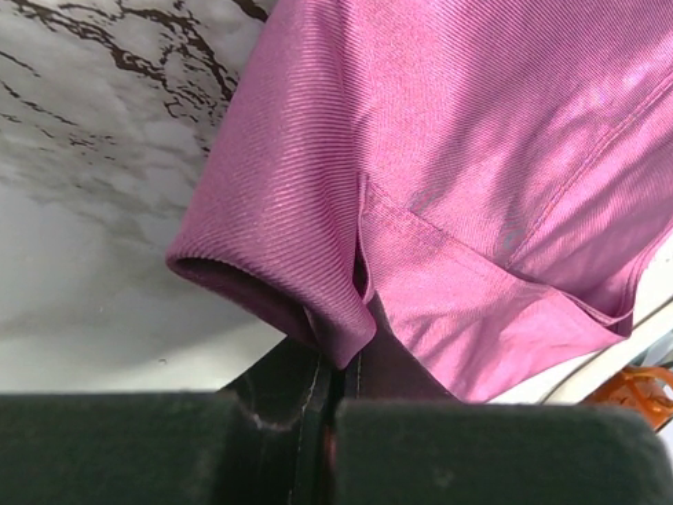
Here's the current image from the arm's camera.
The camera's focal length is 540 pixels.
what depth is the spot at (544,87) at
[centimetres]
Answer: 13.9 centimetres
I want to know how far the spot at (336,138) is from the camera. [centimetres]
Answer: 9.7 centimetres
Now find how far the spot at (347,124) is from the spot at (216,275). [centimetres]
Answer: 3.7 centimetres
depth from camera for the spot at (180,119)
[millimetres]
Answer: 94 millimetres
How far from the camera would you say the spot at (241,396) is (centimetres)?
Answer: 7.7 centimetres
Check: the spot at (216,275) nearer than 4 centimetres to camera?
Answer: No
